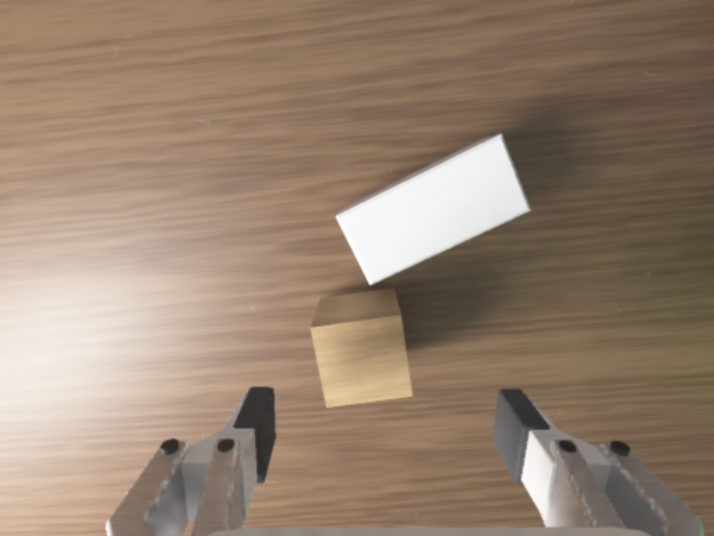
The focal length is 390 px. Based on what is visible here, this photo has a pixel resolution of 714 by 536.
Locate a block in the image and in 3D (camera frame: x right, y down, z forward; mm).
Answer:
[434,208], at (30, -23, 151)

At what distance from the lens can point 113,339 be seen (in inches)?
7.75

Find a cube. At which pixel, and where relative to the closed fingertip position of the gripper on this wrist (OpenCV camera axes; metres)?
(361, 348), offset (-0.008, -0.021, 0.016)

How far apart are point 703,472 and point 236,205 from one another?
0.931ft

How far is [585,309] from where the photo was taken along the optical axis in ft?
0.619

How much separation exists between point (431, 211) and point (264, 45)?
9.9 cm

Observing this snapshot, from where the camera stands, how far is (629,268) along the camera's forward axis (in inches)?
7.22

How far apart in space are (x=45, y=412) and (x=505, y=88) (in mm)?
282

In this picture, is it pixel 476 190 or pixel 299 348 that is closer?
pixel 476 190

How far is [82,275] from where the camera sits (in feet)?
0.619

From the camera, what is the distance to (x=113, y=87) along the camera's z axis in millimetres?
168

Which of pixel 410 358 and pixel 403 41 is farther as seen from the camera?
pixel 410 358

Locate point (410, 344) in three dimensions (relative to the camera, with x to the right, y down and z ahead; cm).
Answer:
(2.7, 3.8, 19.5)

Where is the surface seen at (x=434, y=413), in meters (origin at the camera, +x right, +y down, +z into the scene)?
(0.041, 0.077, 0.204)

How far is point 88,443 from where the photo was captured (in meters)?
0.212

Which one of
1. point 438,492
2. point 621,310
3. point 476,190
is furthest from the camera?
point 438,492

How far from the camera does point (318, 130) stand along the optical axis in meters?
0.170

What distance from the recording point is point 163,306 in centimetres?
19.2

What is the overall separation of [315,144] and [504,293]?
0.113 m
